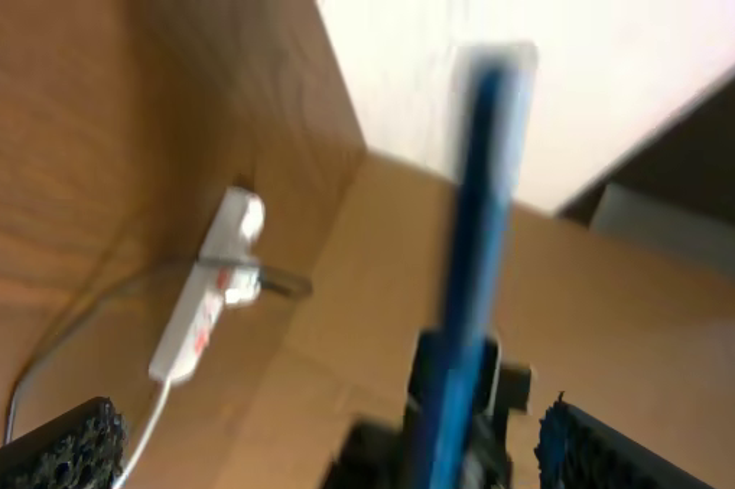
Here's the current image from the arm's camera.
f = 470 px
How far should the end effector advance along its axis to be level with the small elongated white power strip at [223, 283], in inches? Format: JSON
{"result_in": 12.6}

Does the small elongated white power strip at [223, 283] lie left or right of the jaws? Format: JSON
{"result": "left"}

